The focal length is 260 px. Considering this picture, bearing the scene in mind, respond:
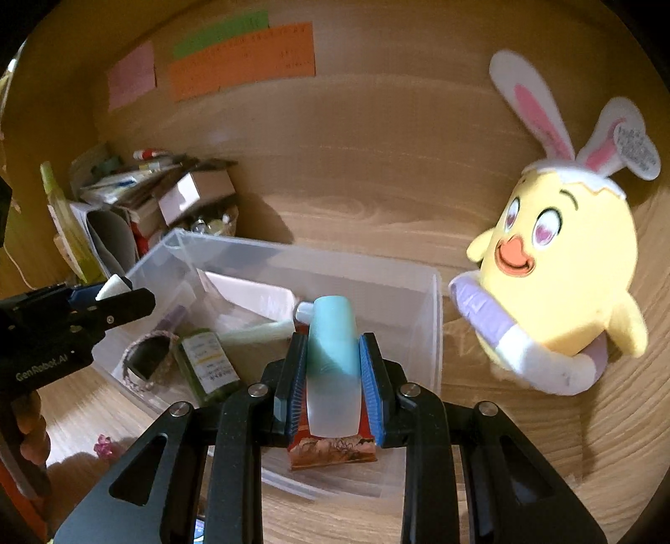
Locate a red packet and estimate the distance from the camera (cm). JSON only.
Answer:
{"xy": [330, 452], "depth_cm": 12.9}

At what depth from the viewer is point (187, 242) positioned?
235 millimetres

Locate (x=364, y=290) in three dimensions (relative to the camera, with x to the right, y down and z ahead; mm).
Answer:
(28, 10, 211)

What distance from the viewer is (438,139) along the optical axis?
20.8cm

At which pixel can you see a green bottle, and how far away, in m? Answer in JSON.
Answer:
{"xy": [207, 367], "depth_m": 0.153}

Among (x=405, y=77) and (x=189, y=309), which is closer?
(x=405, y=77)

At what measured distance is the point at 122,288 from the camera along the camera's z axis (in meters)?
0.132

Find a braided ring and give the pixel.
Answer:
(145, 365)

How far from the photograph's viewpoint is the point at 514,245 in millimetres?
151

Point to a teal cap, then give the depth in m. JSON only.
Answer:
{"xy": [332, 356], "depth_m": 0.107}

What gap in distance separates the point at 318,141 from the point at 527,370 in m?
0.274

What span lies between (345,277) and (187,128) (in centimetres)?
29.0

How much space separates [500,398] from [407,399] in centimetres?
16.9

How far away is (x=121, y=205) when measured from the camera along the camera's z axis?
228 mm

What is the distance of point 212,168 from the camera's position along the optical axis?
0.269 m

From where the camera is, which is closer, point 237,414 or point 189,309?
point 237,414

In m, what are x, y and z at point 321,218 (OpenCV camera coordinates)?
(-0.010, -0.072, 0.307)

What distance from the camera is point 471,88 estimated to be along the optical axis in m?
0.163

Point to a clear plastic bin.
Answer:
(434,330)

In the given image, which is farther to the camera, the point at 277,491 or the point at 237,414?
the point at 277,491

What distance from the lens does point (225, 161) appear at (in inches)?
11.28

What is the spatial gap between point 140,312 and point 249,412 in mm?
122
